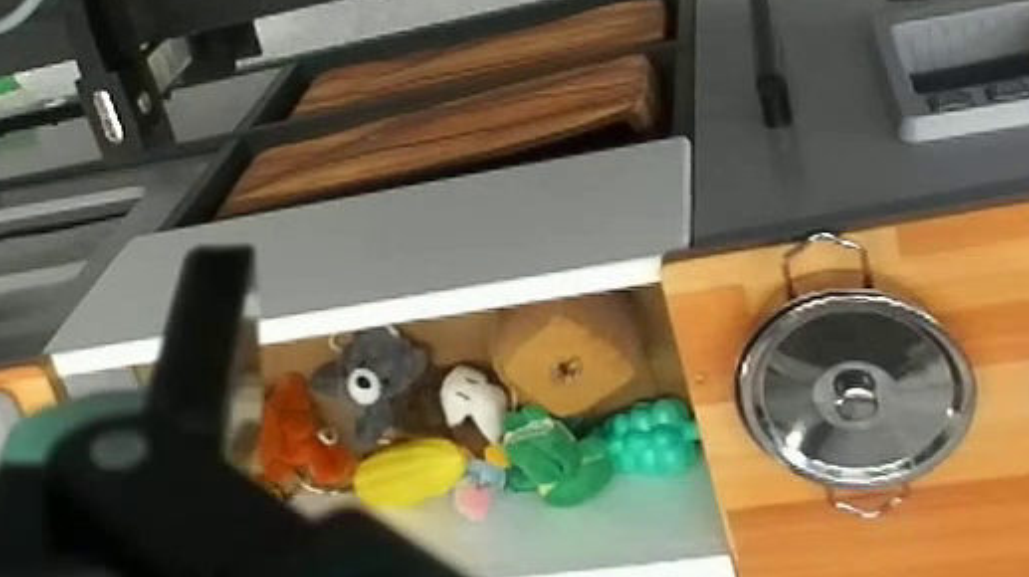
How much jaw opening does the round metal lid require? 9.9 cm
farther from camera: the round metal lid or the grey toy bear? the grey toy bear
